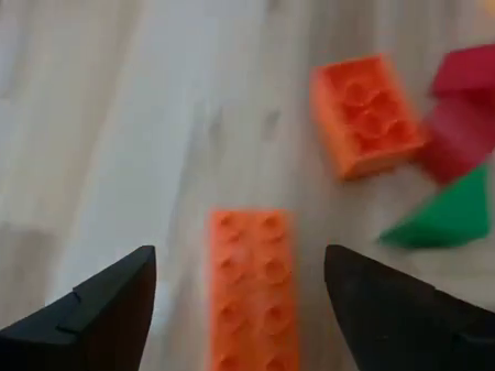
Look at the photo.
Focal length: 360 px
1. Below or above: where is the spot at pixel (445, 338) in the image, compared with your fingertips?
The spot at pixel (445, 338) appears below the fingertips in the image.
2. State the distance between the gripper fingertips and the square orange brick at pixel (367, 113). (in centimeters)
Close to 9.0 centimeters.
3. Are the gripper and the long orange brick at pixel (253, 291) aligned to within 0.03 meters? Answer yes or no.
yes
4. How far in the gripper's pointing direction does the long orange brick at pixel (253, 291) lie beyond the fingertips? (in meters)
The long orange brick at pixel (253, 291): 0.012 meters.
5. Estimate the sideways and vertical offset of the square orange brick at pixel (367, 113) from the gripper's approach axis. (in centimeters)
You'd move 5.8 centimeters to the right and 3.9 centimeters up.
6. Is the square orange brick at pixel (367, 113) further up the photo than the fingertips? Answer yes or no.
Yes.
